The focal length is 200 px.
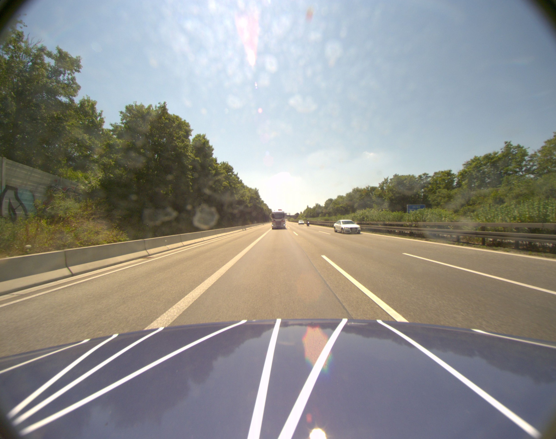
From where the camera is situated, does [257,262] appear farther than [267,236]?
No

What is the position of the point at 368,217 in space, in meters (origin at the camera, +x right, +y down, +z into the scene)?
(9.83, -0.46, 21.53)

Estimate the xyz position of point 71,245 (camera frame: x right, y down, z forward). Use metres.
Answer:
(-10.41, 1.21, 9.78)

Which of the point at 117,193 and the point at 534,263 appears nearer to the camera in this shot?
the point at 534,263

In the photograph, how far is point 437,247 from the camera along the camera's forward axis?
10.4 meters

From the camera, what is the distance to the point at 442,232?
37.6 ft

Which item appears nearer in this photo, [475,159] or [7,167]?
[7,167]

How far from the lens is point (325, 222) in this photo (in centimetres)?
4280

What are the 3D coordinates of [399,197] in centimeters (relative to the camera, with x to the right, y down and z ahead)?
(3282, -646, 5324)

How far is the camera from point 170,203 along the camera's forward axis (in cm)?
2262

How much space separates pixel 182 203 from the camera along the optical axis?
75.5ft

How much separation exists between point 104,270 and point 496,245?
16.8m

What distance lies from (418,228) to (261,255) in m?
12.1

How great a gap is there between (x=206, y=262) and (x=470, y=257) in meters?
10.5

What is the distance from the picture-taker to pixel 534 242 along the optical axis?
731cm

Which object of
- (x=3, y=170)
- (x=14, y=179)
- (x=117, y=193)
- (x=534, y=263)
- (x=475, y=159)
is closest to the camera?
(x=534, y=263)

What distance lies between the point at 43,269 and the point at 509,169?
196 ft

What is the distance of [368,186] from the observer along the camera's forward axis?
76.6 meters

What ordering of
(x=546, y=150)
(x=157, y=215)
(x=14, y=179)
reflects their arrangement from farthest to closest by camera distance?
1. (x=546, y=150)
2. (x=157, y=215)
3. (x=14, y=179)

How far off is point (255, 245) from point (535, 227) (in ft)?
43.0

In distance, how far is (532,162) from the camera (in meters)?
34.7

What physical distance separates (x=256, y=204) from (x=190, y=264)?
2638 inches

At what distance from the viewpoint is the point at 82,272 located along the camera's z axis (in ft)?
21.1
